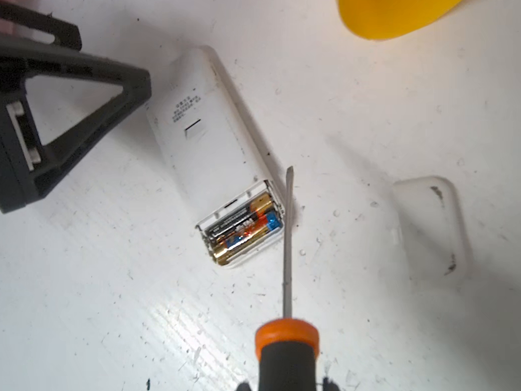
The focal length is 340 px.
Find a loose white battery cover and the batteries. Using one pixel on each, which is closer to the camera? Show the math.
Loose white battery cover: pixel (430, 224), depth ≈ 17.2 cm
Batteries: pixel (244, 229), depth ≈ 19.3 cm
Depths: 17.2 < 19.3
Closer: loose white battery cover
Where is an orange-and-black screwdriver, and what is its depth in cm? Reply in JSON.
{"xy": [286, 335], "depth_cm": 8.9}
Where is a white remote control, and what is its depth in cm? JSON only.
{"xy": [210, 141], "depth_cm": 20.4}
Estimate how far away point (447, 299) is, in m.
0.173
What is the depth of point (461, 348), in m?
0.168
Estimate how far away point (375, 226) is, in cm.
18.8
